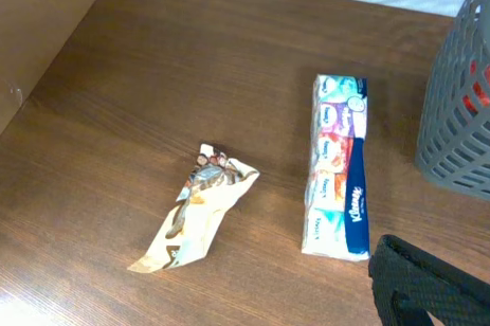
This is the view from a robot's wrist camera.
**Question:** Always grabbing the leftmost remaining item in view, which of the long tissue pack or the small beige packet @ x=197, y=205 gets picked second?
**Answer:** the long tissue pack

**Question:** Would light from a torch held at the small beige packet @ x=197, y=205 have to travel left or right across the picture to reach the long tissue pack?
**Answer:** right

